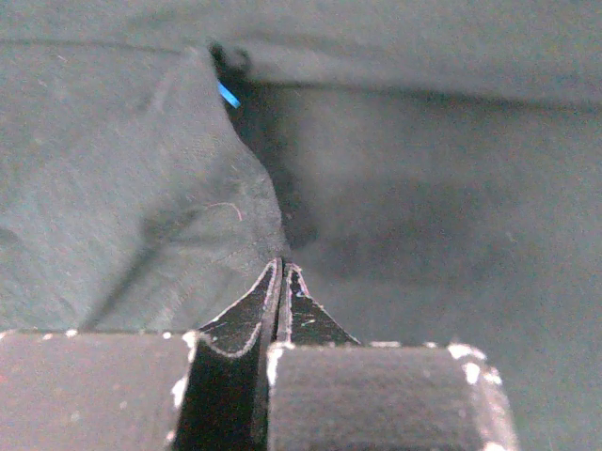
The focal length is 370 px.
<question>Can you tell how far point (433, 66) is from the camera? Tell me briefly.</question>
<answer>In camera coordinates, point (433, 66) has a depth of 14.5 centimetres.</answer>
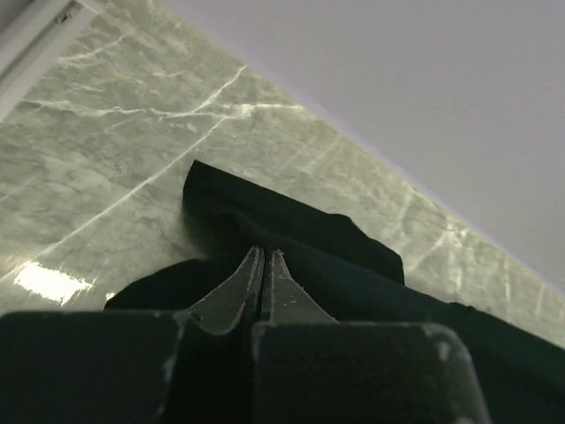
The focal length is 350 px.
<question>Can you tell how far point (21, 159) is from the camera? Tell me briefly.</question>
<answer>In camera coordinates, point (21, 159) has a depth of 21.8 centimetres.</answer>
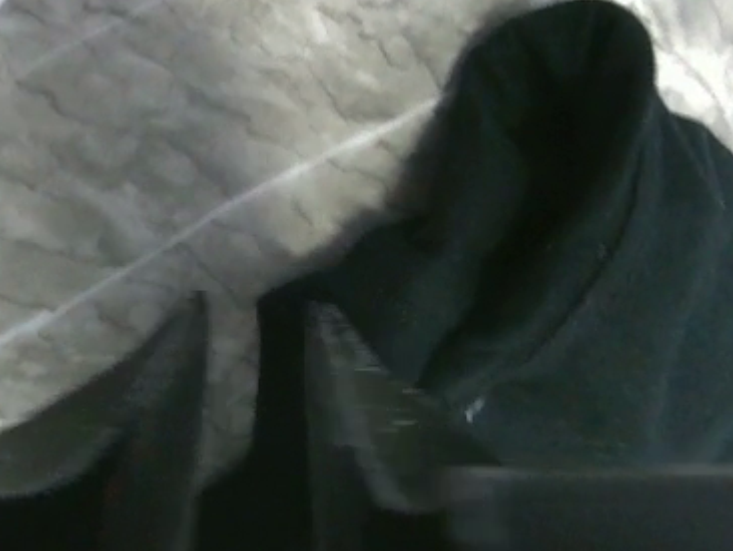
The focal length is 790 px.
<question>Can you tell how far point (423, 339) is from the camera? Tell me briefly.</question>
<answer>In camera coordinates, point (423, 339) has a depth of 15.2 centimetres.</answer>
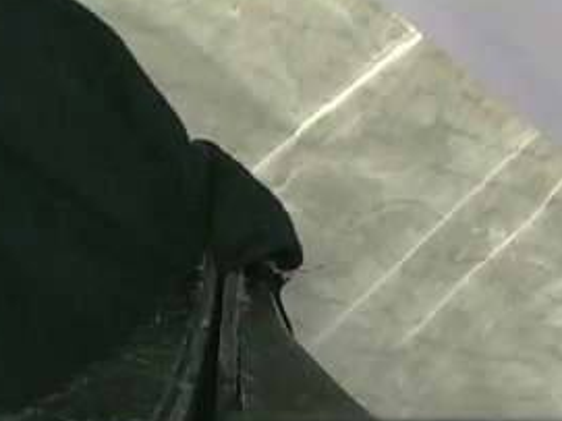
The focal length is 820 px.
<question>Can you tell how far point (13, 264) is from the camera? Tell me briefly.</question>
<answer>In camera coordinates, point (13, 264) has a depth of 18.7 centimetres.</answer>
